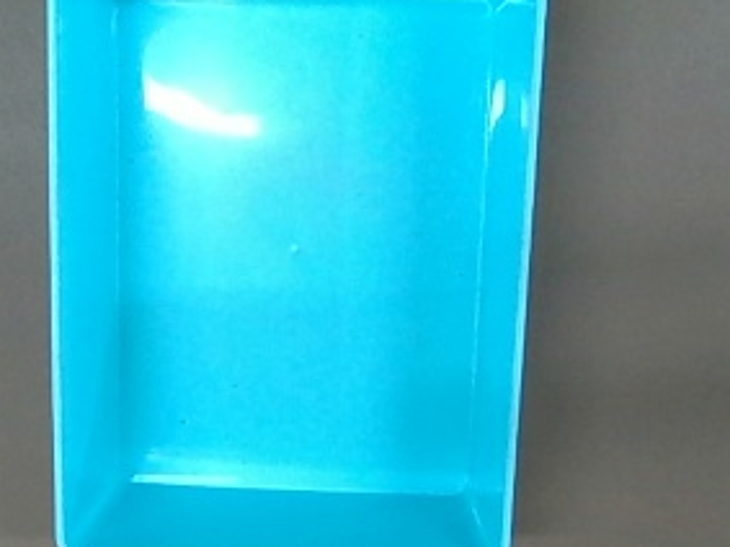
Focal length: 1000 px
What's the range from the camera to point (661, 344)?
a. 32.0 centimetres b. 61.9 centimetres
b
What distance is there between point (555, 81) and point (300, 277)?
a. 8.8 centimetres b. 19.0 centimetres c. 4.1 centimetres
b
Depth of point (555, 81) from the viewer?
a. 113.4 centimetres b. 59.7 centimetres
b
how far point (230, 194) from point (661, 344)
a. 9.2 centimetres b. 16.0 centimetres c. 27.8 centimetres
c
Estimate the camera's range to point (300, 277).
a. 60.8 centimetres b. 149.6 centimetres c. 95.4 centimetres d. 234.9 centimetres
a
What's the distance to point (145, 517) from the camera position?
a. 112.3 centimetres b. 57.8 centimetres c. 29.7 centimetres
b
Estimate the camera's range to point (14, 230).
a. 60.0 centimetres b. 125.1 centimetres
a
